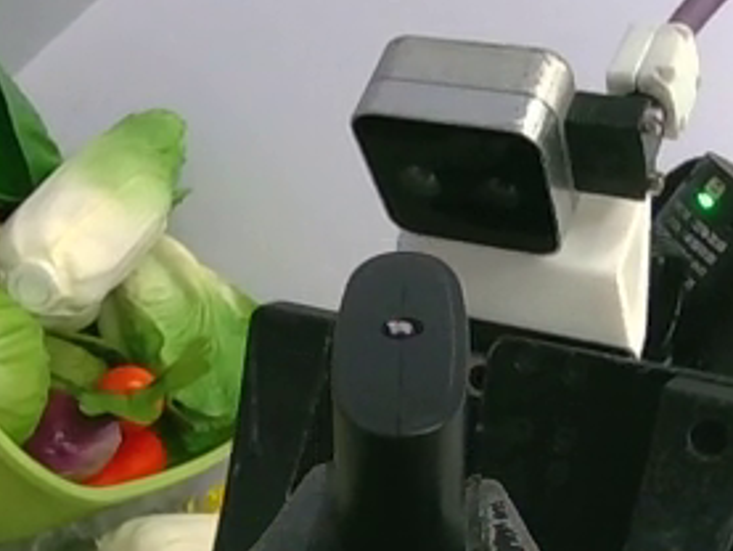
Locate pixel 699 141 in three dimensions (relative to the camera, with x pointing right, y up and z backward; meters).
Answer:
(0.264, 0.105, -0.812)

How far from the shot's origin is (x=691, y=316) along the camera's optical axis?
10.54 inches

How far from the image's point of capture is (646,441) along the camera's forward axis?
19.8 centimetres

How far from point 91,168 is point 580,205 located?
528mm

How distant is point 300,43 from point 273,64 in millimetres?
29

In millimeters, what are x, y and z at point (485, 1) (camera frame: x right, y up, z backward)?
(98, 221, -861)

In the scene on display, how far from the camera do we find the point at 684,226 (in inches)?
10.73

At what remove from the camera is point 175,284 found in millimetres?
789

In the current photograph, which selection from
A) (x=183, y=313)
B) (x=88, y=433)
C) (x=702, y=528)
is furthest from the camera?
(x=183, y=313)

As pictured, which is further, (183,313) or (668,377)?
(183,313)

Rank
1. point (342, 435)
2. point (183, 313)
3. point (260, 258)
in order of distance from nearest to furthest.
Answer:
point (342, 435) → point (183, 313) → point (260, 258)

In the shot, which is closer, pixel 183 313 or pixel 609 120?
pixel 609 120

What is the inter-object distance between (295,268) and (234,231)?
63 mm

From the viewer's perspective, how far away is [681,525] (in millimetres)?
187

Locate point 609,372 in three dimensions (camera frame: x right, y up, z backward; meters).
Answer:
(0.049, -0.020, -0.206)

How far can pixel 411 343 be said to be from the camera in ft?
0.335

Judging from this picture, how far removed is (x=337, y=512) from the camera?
99mm

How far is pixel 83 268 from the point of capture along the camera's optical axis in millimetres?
617

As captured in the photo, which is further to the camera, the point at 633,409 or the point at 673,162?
the point at 673,162

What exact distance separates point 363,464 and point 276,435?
128 millimetres

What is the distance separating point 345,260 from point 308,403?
0.654 metres

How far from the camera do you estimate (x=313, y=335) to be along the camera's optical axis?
0.733 ft

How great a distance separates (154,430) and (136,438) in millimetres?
35
